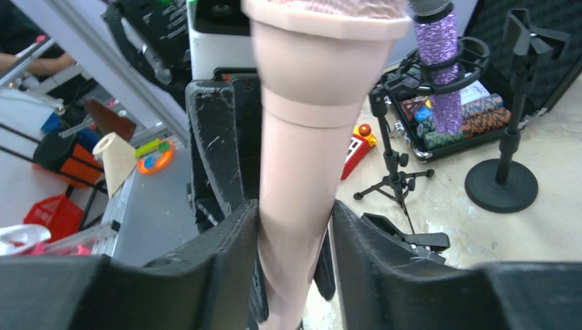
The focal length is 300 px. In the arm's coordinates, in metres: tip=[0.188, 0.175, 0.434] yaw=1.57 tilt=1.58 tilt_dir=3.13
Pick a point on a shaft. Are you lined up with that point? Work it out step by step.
Shaft: pixel (302, 172)
Where the gripper would land if it went straight down: (292, 221)
Offset right in the picture ≈ 0.020 m
Offset up in the picture ≈ -0.010 m (measured parallel to the ground, though from here the point appears above the landing spot)
Picture right, in the arm's axes = (cos(yaw), sin(yaw)) = (cos(1.57), sin(1.57)) = (0.001, 1.000)
Picture up, in the arm's axes = (-sin(yaw), cos(yaw)) = (-1.000, 0.001)
Move = offset right × picture right + offset up × picture up = 0.020 × (0.001, 1.000) + (-0.010) × (-1.000, 0.001) = (0.010, 0.020) m
Target = tip + move = (0.188, 0.175) + (0.010, 0.020) = (0.198, 0.195) m
Length of the move = √(0.010² + 0.020²) = 0.022 m
Lined up (within 0.02 m)? 0.022 ≥ 0.02, so no
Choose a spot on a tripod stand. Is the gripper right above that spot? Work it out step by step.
Tripod stand: pixel (394, 172)
Where the gripper would land if it went straight down: (292, 221)
Offset right in the picture ≈ 0.074 m
Offset up in the picture ≈ 0.252 m
Picture right, in the arm's axes = (cos(yaw), sin(yaw)) = (cos(1.57), sin(1.57)) = (0.001, 1.000)
Picture up, in the arm's axes = (-sin(yaw), cos(yaw)) = (-1.000, 0.001)
Move = offset right × picture right + offset up × picture up = 0.074 × (0.001, 1.000) + 0.252 × (-1.000, 0.001) = (-0.252, 0.074) m
Target = tip + move = (0.188, 0.175) + (-0.252, 0.074) = (-0.064, 0.249) m
Length of the move = √((-0.252)² + 0.074²) = 0.263 m
Lined up (within 0.02 m)? 0.263 ≥ 0.02, so no
